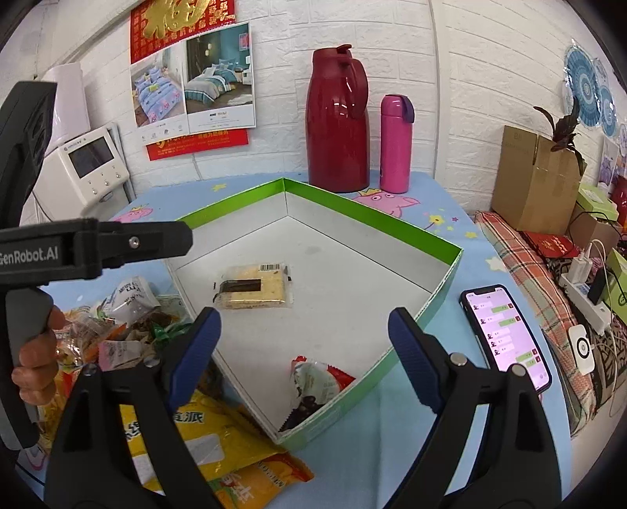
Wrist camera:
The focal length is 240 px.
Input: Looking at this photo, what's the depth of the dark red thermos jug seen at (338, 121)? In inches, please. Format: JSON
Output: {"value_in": 15.7}
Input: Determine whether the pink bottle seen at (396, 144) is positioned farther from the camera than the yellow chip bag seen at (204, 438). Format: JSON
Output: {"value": true}
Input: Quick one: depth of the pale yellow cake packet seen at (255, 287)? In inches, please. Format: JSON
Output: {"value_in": 9.6}
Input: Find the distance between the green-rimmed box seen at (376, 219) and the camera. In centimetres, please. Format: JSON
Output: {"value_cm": 25.0}
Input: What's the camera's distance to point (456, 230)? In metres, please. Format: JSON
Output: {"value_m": 0.319}
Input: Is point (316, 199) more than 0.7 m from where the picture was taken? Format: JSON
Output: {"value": false}
